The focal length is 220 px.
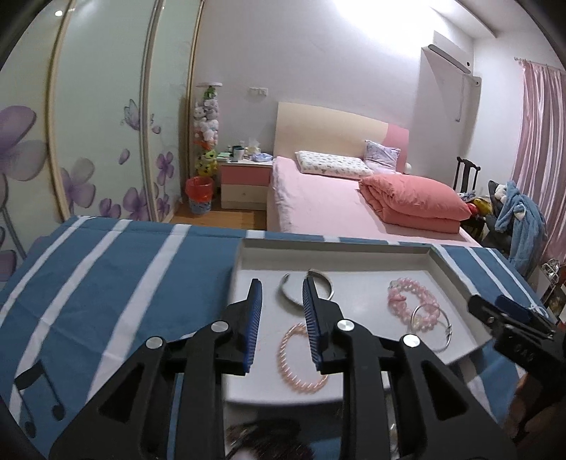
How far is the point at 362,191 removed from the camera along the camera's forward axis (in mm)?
1497

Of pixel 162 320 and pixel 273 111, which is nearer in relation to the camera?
pixel 162 320

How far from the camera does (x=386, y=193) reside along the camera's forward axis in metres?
1.17

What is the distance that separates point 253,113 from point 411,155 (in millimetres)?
1856

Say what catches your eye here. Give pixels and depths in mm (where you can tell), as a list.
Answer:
- grey open cuff (330, 286): 259 mm
- small pink bead bracelet (300, 361)
- white tray (353, 247): 307 mm
- chunky pink bead bracelet (412, 299)
- thin silver bangle (429, 327)

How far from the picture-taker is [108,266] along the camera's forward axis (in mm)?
237

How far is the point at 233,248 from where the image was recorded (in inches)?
12.56

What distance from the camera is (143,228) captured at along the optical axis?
330mm

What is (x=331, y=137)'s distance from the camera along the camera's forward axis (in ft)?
6.50

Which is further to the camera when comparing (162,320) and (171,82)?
(171,82)

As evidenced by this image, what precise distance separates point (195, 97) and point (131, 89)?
938 mm

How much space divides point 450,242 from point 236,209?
1773mm

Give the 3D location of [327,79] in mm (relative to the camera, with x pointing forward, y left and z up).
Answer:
(1744, -443, 1477)

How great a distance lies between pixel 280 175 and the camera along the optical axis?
63.90 inches

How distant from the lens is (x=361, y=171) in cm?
172.6

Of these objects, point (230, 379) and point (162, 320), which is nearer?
point (230, 379)

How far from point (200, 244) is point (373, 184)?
129.8 centimetres

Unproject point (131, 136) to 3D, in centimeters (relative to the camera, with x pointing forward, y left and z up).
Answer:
(99.2, 90.6, 55.9)
